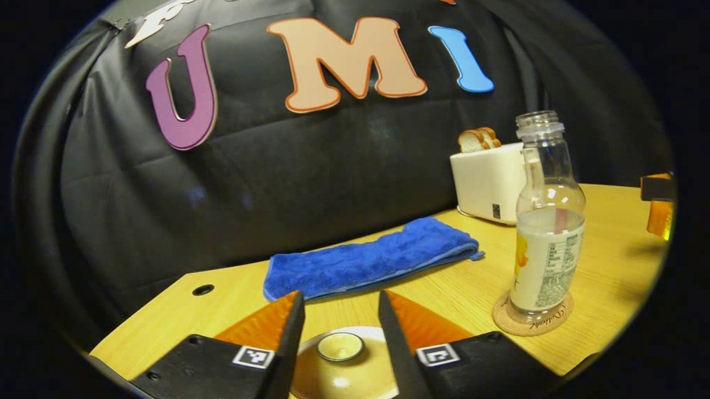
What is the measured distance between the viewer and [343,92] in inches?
16.66

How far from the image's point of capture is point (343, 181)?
1.561 feet

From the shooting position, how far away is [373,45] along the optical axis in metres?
0.411

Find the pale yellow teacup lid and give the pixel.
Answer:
(343, 376)

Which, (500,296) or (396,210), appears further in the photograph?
(396,210)

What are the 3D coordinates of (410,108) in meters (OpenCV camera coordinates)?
(0.130, -0.234, 0.462)

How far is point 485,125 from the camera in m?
0.506

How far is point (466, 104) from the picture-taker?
0.487 meters

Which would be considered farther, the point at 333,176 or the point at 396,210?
the point at 396,210

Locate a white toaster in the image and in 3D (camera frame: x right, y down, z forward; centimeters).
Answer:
(488,183), at (24.9, -3.2, 36.4)

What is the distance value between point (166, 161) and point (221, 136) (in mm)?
169

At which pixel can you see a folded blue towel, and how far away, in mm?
(372,260), 301 mm

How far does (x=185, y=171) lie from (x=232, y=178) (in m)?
0.126

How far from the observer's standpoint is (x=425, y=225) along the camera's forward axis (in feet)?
1.305

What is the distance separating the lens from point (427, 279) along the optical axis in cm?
27.3

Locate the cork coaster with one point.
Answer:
[533,318]

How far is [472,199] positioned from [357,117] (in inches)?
12.40

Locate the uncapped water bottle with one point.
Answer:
(546, 236)

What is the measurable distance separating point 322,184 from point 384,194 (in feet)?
0.464

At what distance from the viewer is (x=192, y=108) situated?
0.349 metres

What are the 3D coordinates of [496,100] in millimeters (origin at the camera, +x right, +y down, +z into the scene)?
(416, -321, 493)

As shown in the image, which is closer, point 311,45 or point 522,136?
point 522,136
